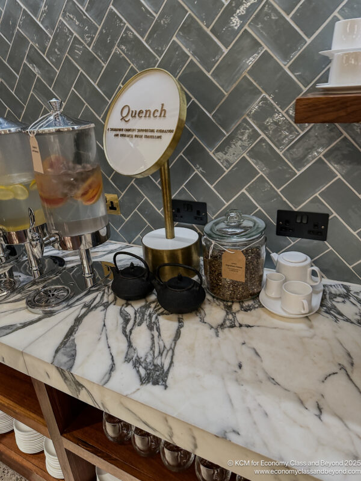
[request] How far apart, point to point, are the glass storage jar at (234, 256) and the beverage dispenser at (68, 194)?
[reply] 48 cm
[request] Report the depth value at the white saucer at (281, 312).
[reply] 119 cm
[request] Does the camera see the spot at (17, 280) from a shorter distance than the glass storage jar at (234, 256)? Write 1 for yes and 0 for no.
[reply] 0
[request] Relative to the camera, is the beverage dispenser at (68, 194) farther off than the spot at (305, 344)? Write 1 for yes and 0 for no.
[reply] 1
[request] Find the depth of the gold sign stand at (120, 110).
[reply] 132 cm
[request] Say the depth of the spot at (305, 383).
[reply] 100 cm
